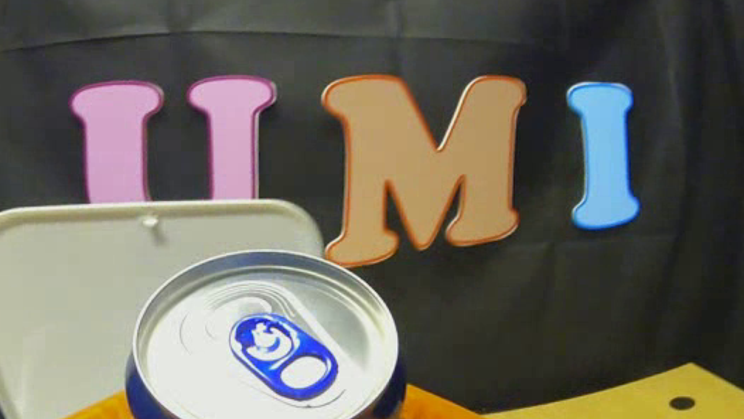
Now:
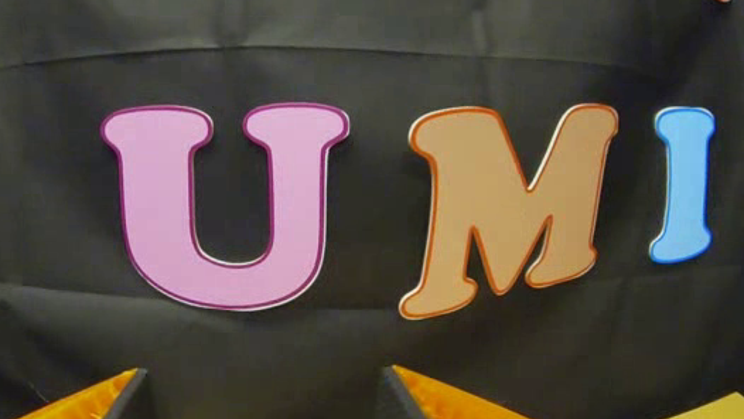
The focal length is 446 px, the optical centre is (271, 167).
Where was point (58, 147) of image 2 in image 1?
[32, 118]
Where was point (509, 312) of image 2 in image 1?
[437, 271]
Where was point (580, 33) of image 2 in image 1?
[488, 16]
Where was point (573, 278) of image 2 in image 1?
[496, 239]
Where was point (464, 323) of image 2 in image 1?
[393, 279]
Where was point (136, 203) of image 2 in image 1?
[97, 163]
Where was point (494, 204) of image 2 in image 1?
[406, 162]
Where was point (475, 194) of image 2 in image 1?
[387, 152]
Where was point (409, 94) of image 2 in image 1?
[330, 69]
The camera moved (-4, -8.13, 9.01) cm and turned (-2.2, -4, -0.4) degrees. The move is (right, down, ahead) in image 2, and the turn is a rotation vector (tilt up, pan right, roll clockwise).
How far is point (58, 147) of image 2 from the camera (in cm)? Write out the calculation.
In image 1: (32, 118)
Lens distortion: too large to triangulate
Estimated depth ≈ 53.4 cm
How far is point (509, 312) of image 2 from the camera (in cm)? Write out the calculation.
In image 1: (437, 271)
Lens distortion: too large to triangulate
Estimated depth ≈ 52.0 cm
